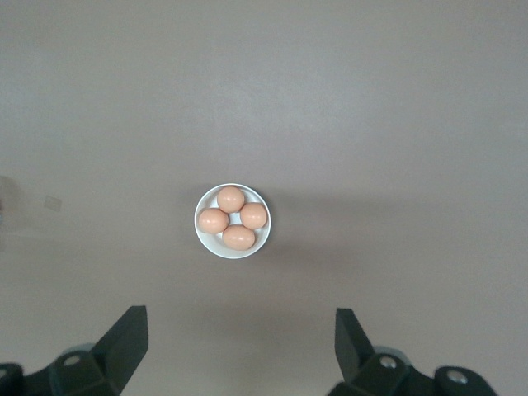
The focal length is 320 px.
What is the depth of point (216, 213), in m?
0.497
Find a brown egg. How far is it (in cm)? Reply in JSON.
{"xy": [239, 238], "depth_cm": 49.5}
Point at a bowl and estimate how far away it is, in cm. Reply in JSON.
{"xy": [211, 241], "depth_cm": 51.4}
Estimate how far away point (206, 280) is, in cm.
56.2
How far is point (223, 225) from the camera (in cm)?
49.8
